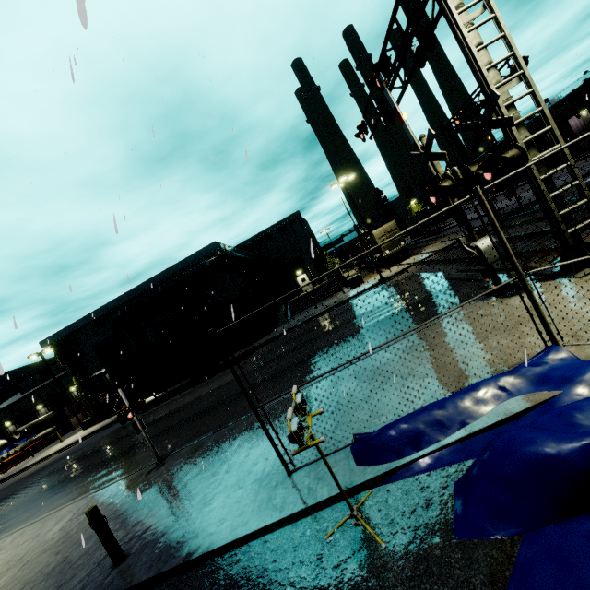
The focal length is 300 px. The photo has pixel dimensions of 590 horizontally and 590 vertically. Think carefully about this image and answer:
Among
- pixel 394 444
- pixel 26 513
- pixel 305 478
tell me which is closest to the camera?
pixel 394 444

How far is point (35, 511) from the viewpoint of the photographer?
1313 cm

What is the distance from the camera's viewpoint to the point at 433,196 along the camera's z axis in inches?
358

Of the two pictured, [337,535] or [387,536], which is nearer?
[387,536]

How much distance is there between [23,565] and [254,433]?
688cm

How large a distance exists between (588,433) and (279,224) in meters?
57.6

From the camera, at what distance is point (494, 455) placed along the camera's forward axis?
337 centimetres

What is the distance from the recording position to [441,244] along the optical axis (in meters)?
26.8

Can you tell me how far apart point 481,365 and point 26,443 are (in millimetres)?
53829

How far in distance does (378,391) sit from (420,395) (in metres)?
1.21

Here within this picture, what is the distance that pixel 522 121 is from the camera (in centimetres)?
686

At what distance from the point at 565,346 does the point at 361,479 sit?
4087 mm

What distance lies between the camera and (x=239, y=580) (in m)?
4.11

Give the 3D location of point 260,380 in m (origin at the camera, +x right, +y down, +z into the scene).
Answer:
(-1.73, 4.26, 14.73)

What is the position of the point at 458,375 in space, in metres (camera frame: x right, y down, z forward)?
(3.22, 1.59, 5.80)

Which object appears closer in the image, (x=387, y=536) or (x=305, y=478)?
(x=387, y=536)

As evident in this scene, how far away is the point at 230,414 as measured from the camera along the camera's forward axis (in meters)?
12.0

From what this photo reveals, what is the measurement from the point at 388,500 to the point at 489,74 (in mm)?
9315

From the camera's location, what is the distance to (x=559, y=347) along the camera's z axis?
4812 millimetres

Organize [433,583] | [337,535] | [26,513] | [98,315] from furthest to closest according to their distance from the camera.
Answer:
1. [98,315]
2. [26,513]
3. [337,535]
4. [433,583]

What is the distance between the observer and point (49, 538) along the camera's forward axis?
28.2 feet

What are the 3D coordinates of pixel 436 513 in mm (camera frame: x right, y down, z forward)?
(1710, 2645, 3564)

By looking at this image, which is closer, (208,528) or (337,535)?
(337,535)
